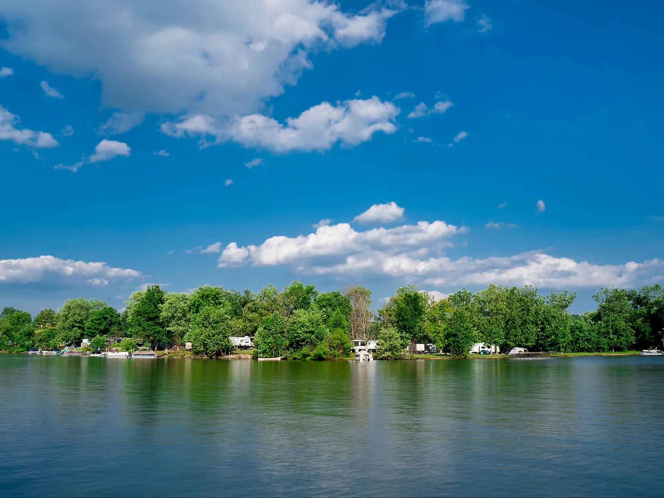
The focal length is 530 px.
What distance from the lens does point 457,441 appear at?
29771mm

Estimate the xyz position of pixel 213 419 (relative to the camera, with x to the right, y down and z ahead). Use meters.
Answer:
(-8.33, 11.98, 37.07)

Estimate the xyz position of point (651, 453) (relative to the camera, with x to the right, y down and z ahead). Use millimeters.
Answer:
(16590, 10618, 27196)

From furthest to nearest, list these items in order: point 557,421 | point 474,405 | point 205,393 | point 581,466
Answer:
point 205,393 → point 474,405 → point 557,421 → point 581,466

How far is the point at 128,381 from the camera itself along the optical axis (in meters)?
70.0

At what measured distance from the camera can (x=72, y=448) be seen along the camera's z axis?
28.0 m

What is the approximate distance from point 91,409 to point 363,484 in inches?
1162

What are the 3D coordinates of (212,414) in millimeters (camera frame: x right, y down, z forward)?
(-8897, 12333, 39266)

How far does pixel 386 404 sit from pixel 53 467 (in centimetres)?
2792

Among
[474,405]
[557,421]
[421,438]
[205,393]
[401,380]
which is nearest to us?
[421,438]

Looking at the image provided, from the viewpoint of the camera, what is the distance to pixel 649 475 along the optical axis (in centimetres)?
2302

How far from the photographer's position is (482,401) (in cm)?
4777

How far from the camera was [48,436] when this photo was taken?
31.0 meters

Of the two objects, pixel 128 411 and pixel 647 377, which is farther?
pixel 647 377

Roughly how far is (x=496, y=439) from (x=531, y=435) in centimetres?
288

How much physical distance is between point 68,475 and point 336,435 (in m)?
14.3

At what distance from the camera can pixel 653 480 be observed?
73.4 ft

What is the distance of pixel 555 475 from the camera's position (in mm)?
22887

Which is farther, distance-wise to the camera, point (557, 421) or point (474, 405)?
point (474, 405)

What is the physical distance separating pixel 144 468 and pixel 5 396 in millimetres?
35682

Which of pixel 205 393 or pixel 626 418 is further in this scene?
pixel 205 393

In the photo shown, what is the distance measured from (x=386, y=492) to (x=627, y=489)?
979 centimetres

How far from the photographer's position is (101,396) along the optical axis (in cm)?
5130
